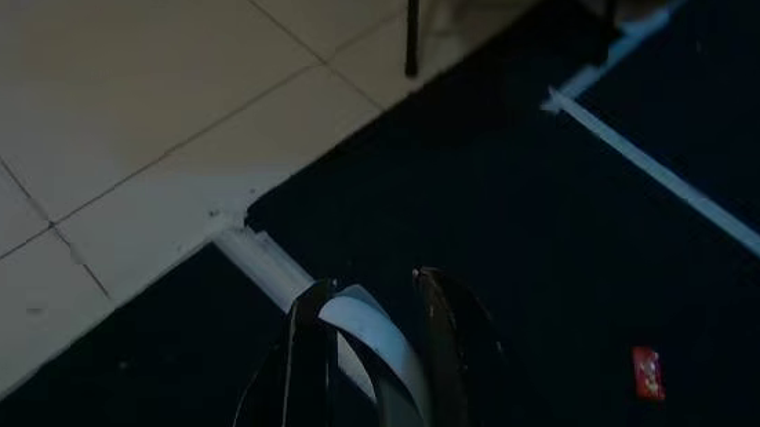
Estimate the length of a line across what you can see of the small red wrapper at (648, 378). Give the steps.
True size: about 7.2 cm
Edges: (645, 346), (651, 401)
Apparent size = sqrt((651 - 645)^2 + (401 - 346)^2) = 55 px
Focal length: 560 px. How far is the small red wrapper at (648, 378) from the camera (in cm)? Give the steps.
Depth = focal length * true size / apparent size = 560 * 7.2 / 55 = 73.3 cm
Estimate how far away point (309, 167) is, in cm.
89.1
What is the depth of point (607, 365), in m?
0.748
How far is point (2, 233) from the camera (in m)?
0.820
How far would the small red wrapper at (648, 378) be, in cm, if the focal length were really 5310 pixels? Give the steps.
Depth = focal length * true size / apparent size = 5310 * 7.2 / 55 = 695.1 cm
